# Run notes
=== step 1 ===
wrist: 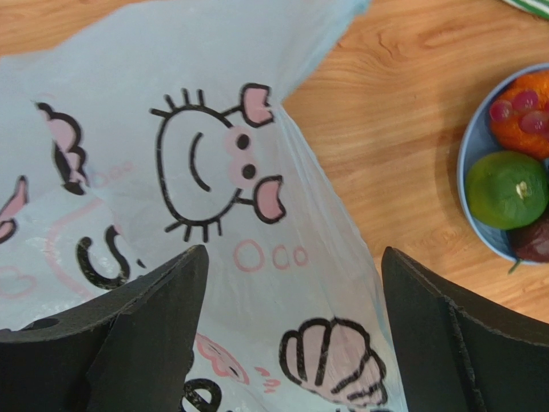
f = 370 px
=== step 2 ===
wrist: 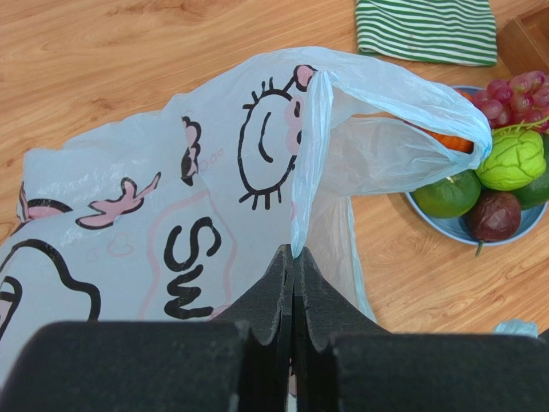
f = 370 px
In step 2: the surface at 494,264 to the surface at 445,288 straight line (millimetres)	72
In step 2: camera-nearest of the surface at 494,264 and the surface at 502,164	surface at 502,164
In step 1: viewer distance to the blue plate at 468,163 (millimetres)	352
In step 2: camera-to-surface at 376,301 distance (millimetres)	405
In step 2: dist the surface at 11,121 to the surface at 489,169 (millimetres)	510
